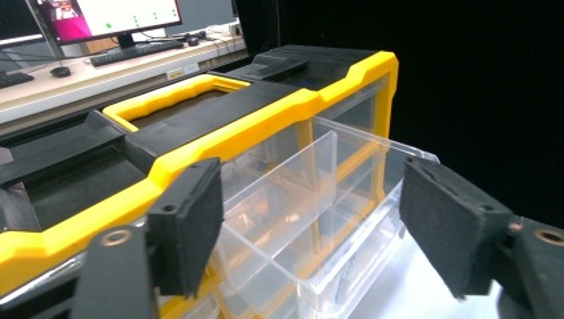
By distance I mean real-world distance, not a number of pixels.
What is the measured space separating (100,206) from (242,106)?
0.361 ft

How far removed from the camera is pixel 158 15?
58.44 inches

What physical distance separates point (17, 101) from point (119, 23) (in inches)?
24.57

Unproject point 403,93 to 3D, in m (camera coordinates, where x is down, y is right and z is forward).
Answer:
(-0.247, 0.455, 1.081)

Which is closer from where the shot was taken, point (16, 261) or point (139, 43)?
point (16, 261)

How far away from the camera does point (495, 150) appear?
3.233 feet

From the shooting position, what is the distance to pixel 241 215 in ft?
0.578

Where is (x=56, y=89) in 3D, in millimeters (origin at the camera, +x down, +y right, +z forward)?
(-262, -848, 1074)

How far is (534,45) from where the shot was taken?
784 millimetres

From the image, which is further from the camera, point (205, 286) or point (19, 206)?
point (205, 286)

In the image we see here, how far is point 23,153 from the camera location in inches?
8.05

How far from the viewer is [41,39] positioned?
1274 millimetres

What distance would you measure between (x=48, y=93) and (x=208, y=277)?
1.225 metres

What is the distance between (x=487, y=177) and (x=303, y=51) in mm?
1036

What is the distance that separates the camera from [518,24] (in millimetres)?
782

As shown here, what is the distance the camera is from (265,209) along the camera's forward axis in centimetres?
19.1

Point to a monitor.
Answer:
(100,13)

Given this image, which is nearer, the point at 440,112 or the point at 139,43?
the point at 440,112
